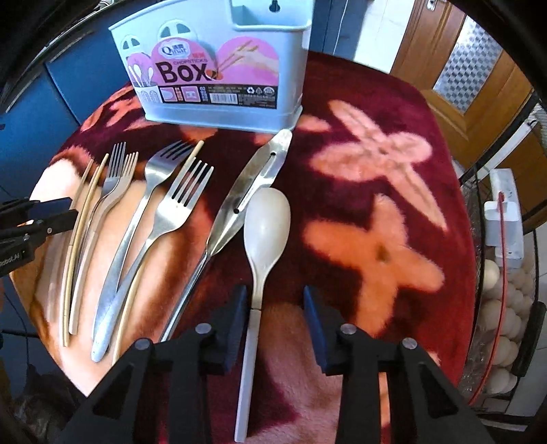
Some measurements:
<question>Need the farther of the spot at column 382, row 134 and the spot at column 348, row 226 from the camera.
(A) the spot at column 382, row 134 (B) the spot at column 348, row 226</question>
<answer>A</answer>
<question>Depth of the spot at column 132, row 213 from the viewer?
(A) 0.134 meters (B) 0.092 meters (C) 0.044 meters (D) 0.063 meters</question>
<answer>A</answer>
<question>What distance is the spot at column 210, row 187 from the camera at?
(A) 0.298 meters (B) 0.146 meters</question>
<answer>B</answer>
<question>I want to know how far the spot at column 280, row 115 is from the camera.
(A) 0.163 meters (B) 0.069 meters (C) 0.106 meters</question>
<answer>A</answer>
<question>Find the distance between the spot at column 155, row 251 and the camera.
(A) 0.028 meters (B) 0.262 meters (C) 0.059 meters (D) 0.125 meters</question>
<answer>D</answer>
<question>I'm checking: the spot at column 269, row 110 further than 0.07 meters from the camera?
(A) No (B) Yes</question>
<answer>B</answer>
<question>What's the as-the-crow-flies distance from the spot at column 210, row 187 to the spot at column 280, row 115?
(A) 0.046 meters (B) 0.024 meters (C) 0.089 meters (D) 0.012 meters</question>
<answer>C</answer>
